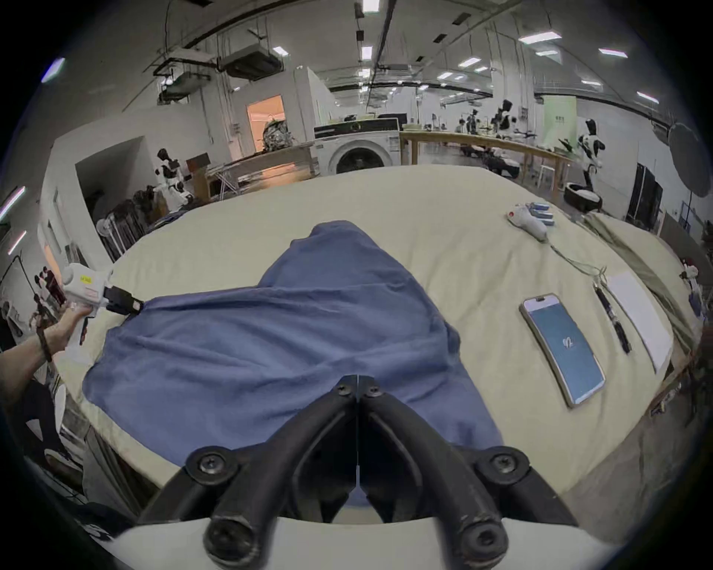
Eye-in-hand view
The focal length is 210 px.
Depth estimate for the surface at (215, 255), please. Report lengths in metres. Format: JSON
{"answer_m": 0.440}

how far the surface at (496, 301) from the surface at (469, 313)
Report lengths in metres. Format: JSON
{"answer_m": 0.048}

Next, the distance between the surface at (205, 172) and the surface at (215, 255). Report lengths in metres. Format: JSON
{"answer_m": 5.118}

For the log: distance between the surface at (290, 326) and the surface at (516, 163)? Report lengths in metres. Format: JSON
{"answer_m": 4.704}

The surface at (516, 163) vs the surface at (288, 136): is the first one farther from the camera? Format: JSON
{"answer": true}

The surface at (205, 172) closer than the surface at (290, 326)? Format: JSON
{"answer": false}

